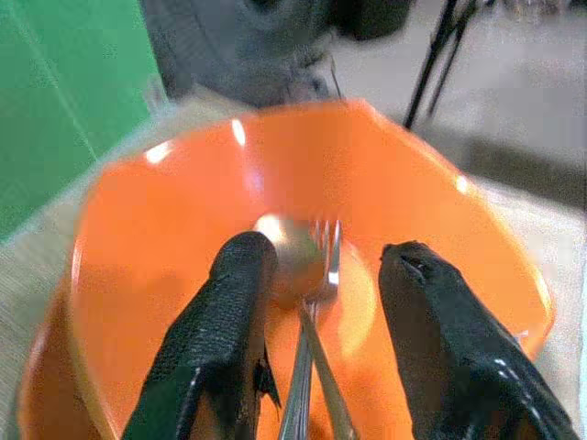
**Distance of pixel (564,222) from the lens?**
About 260 mm

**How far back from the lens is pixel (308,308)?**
About 203 mm

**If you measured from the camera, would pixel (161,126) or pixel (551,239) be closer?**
Pixel (551,239)

